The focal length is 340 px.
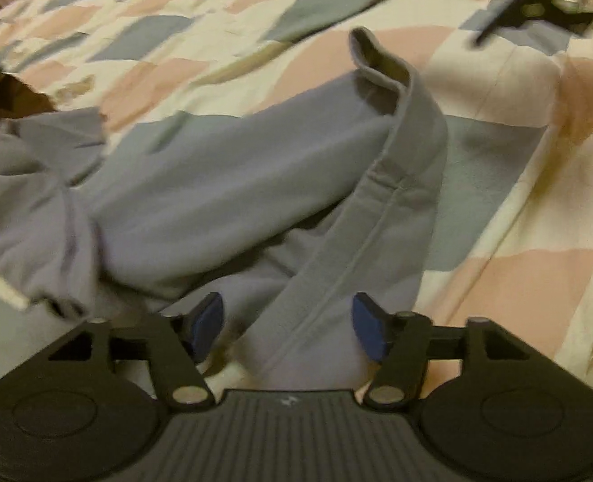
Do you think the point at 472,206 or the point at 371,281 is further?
the point at 472,206

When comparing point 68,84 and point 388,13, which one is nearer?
point 388,13

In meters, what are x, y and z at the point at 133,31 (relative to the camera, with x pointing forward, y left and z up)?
(0.394, 0.252, 0.319)

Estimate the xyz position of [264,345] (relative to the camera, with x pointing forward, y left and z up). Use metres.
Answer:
(0.151, 0.015, -0.049)

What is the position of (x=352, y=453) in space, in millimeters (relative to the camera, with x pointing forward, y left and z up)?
(51, -10, -38)

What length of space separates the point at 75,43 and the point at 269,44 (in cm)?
40.7

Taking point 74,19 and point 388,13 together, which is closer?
point 388,13

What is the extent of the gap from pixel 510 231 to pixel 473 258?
35 mm

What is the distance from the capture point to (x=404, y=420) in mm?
58

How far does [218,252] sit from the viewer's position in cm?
18.3

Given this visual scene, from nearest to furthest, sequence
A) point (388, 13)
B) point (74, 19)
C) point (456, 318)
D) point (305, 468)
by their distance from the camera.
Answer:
point (305, 468), point (456, 318), point (388, 13), point (74, 19)

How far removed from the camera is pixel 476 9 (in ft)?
0.864

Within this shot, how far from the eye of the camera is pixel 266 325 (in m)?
0.152

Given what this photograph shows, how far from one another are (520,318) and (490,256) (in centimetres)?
4.4

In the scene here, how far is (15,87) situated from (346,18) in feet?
1.426

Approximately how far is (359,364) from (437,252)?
90 mm

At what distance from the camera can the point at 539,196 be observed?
18.6 cm

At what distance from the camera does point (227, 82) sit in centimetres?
30.7

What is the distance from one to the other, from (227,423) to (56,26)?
82.3cm

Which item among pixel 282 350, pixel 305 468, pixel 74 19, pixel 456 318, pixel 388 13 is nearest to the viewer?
pixel 305 468

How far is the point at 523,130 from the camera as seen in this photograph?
0.203 metres

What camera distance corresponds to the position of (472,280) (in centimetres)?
18.3

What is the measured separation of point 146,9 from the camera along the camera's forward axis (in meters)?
0.418
